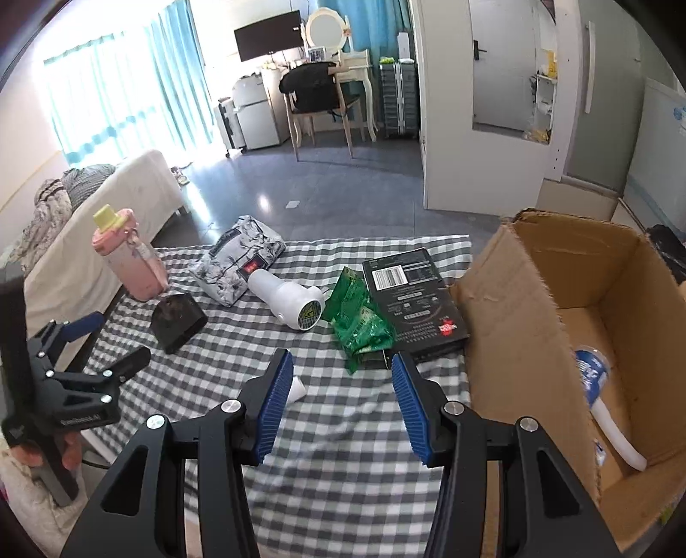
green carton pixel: no green carton in view
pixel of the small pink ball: not in frame
the spot at x=349, y=432 z-depth: 19.8 cm
larger camera distance the spot at x=362, y=491 or the spot at x=431, y=262: the spot at x=431, y=262
